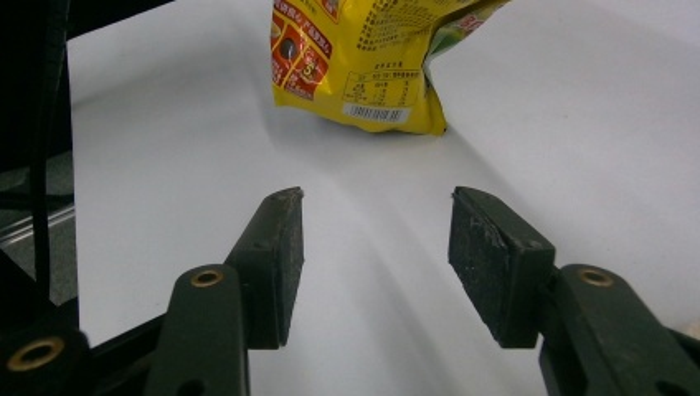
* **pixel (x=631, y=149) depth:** 17.8 cm
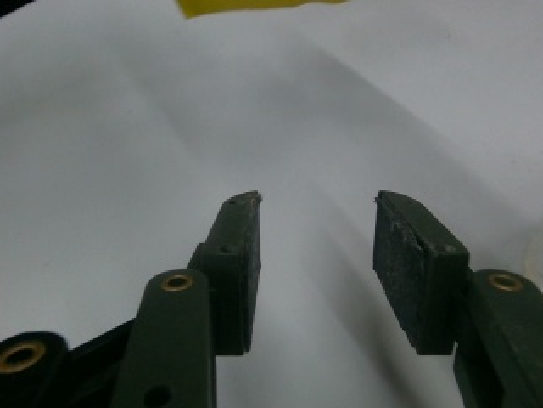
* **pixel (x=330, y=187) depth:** 15.9 cm
